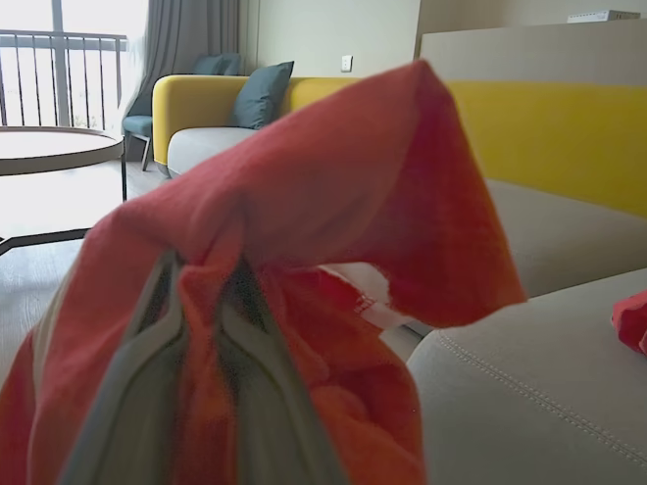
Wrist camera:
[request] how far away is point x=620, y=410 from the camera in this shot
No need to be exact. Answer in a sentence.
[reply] The camera is 55 cm from point x=620, y=410.
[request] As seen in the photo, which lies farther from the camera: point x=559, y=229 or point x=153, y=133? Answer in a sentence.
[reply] Point x=153, y=133 is further away.
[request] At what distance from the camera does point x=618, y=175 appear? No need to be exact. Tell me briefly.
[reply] Roughly 133 cm.
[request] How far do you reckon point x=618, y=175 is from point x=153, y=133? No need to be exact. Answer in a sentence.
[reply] That's roughly 251 cm.
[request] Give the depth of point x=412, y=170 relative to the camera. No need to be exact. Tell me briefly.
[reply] 10 cm, roughly.
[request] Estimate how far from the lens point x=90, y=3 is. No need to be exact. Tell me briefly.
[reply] About 298 cm.
